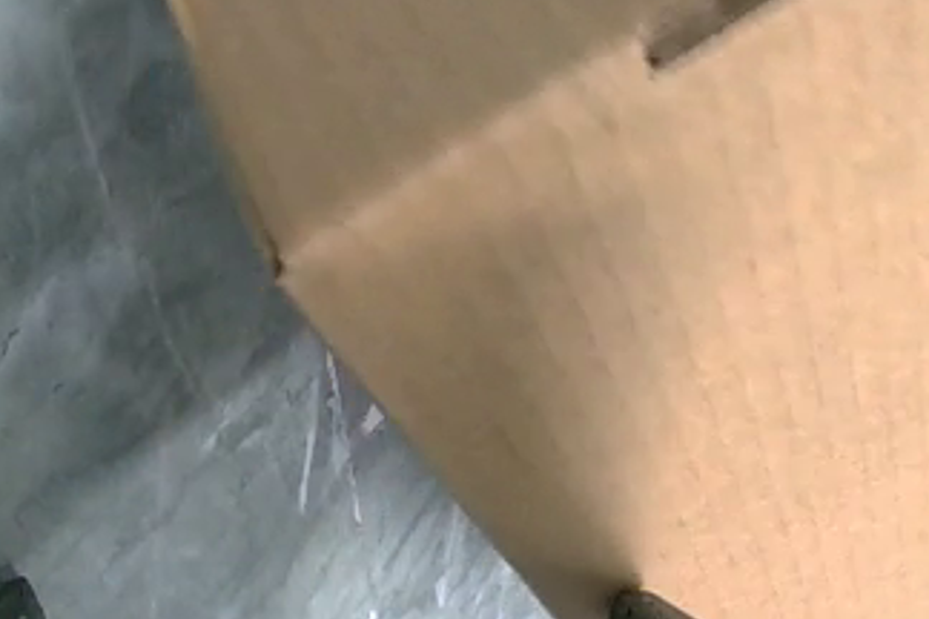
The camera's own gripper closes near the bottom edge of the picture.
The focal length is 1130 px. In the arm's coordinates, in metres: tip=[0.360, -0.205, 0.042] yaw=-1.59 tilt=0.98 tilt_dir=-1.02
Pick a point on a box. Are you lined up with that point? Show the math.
Box: at (761, 161)
Where the gripper would land if it went straight down: (141, 538)
Gap right in the picture ≈ 0.001 m
Gap up in the picture ≈ 0.063 m
Picture right, in the arm's axes = (cos(yaw), sin(yaw)) = (cos(-1.59), sin(-1.59)) = (-0.019, -1.000)
Picture up, in the arm's axes = (-sin(yaw), cos(yaw)) = (1.000, -0.019)
Move = gap right × picture right + gap up × picture up = 0.001 × (-0.019, -1.000) + 0.063 × (1.000, -0.019) = (0.063, -0.002) m
New position = tip + move = (0.360, -0.205) + (0.063, -0.002) = (0.423, -0.207) m
Distance to move = √(0.063² + (-0.002)²) = 0.063 m
Lined up (within 0.02 m)? 0.063 ≥ 0.02, so no
